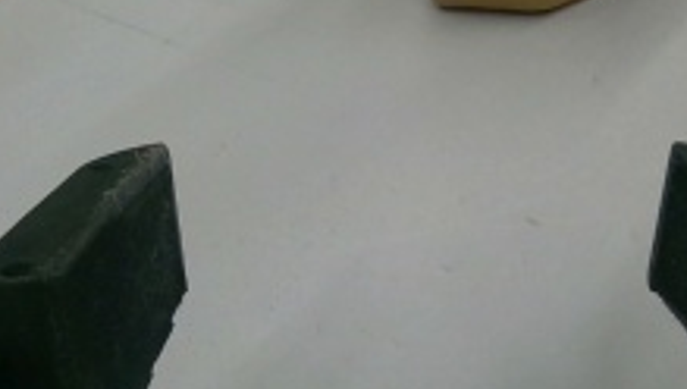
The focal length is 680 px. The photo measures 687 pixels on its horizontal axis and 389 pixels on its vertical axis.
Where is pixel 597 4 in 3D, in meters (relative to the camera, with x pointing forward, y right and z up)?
(0.227, 0.086, 0.064)

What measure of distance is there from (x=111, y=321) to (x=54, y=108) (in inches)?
8.74

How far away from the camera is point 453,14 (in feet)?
0.813

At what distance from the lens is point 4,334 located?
75mm

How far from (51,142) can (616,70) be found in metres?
0.204

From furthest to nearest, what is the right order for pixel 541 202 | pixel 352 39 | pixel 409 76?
1. pixel 352 39
2. pixel 409 76
3. pixel 541 202

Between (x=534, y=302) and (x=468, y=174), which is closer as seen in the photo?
(x=534, y=302)

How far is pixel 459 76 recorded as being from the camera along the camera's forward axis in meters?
0.222

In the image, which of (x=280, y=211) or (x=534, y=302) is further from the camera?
(x=280, y=211)

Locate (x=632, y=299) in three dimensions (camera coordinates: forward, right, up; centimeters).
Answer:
(14.9, 6.5, -2.4)

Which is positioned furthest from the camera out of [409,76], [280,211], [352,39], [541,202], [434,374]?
[352,39]

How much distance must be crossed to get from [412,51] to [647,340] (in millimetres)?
133

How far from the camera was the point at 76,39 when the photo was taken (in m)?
0.322

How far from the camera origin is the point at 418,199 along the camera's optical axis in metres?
0.190

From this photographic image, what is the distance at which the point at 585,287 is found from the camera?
155mm

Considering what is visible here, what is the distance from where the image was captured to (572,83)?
0.668ft

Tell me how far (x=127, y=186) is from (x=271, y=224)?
0.343ft

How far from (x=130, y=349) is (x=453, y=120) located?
13.9 centimetres

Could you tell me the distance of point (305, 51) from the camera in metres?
0.259

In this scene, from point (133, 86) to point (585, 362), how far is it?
0.207 meters

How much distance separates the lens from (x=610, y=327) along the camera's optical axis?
0.146m

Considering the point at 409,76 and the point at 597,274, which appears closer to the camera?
the point at 597,274

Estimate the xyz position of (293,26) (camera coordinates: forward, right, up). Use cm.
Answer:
(27.4, -1.9, 6.6)
